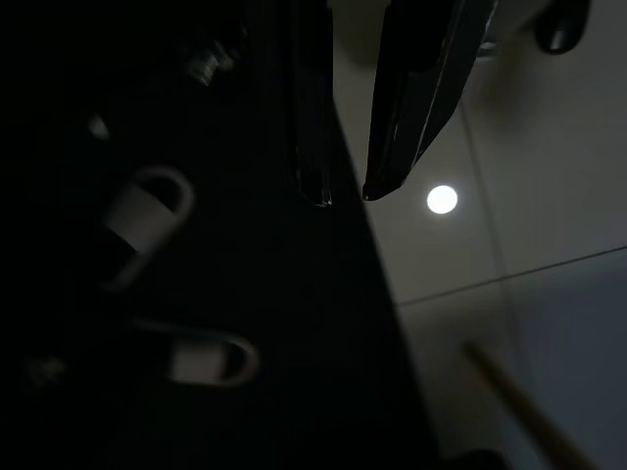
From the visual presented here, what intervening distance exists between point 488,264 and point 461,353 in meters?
0.172

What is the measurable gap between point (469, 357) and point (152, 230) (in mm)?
587

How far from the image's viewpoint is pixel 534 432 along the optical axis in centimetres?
45.9

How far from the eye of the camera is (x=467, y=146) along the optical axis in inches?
25.23

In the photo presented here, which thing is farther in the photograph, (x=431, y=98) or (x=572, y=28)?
(x=572, y=28)

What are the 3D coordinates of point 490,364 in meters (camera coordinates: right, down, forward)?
(0.292, 0.204, 0.635)

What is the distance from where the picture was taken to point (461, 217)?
2.179 feet

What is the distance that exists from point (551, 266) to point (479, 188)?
191 mm

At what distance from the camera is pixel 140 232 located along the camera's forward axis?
628mm

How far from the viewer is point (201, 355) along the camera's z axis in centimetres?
66.1

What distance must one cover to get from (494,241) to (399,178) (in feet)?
2.118

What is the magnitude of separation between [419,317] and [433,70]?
67.6cm

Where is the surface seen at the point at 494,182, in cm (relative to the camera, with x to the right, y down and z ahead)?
(30.6, -9.9, 65.1)

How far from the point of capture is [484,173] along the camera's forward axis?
2.128ft

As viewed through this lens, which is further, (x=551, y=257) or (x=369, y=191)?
(x=551, y=257)

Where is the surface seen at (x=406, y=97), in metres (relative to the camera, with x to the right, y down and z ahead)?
(0.017, -0.027, 0.072)

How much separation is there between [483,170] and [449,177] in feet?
0.190

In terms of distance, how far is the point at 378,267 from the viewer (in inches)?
26.96

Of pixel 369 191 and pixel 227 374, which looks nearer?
pixel 369 191

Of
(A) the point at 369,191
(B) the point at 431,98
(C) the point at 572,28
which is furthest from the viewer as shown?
(C) the point at 572,28

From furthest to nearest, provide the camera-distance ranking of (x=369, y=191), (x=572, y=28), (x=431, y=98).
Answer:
1. (x=572, y=28)
2. (x=369, y=191)
3. (x=431, y=98)

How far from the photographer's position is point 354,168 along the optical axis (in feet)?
2.146

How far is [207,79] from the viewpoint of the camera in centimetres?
59.9
